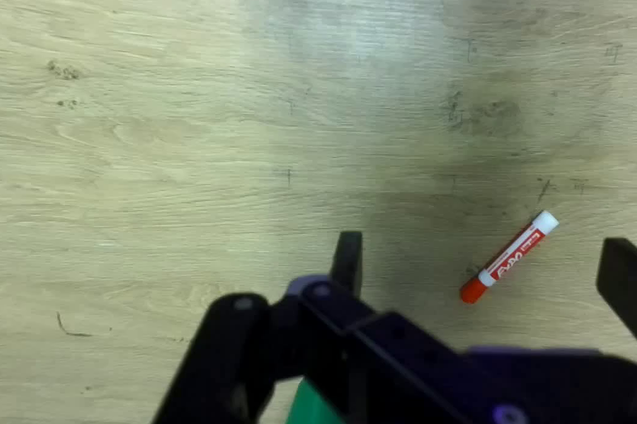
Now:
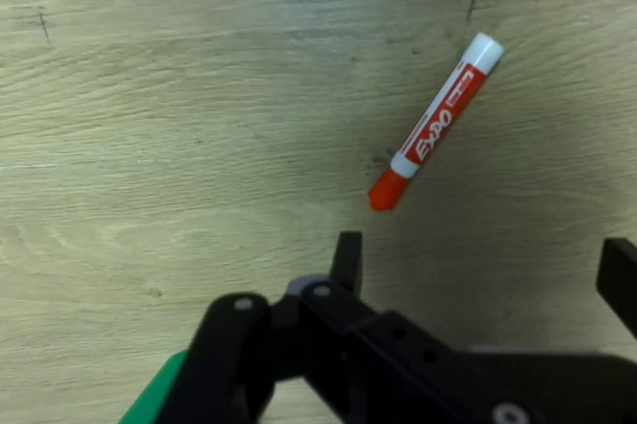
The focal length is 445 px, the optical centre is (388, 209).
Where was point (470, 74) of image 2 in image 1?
[537, 234]
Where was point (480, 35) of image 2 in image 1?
[544, 211]
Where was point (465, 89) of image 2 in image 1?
[533, 242]
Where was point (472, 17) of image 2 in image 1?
[542, 198]
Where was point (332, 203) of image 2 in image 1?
[436, 293]
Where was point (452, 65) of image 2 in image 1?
[526, 224]
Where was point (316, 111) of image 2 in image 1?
[438, 239]
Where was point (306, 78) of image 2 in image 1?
[436, 221]
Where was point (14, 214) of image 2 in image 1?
[236, 277]
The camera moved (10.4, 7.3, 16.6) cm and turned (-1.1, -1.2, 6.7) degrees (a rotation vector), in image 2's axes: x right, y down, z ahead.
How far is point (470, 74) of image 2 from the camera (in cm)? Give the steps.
Same point in image 1: (537, 234)
Lens distortion: small
Corrected for the turn = (537, 234) rotated by (1.1, 1.2, -6.7) degrees = (549, 207)
Shift in y = 207 − 74 = 133 px
Pixels from centre = 207 − 209 = -2 px
Depth = (focal length × move down − pixels from centre × move ahead) ÷ shift = (445 × 7.3 − (-2) × 16.6) ÷ 133 = (3248.5 − (-33.2)) ÷ 133 = 3281.7 ÷ 133 = 24.7 cm
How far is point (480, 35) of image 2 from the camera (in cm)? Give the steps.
Same point in image 1: (544, 211)
Lens distortion: small
Corrected for the turn = (544, 211) rotated by (1.1, 1.2, -6.7) degrees = (553, 184)
Shift in y = 184 − 35 = 149 px
Pixels from centre = 184 − 209 = -25 px
Depth = (focal length × move down − pixels from centre × move ahead) ÷ shift = (445 × 7.3 − (-25) × 16.6) ÷ 149 = (3248.5 − (-415)) ÷ 149 = 3663.5 ÷ 149 = 24.6 cm
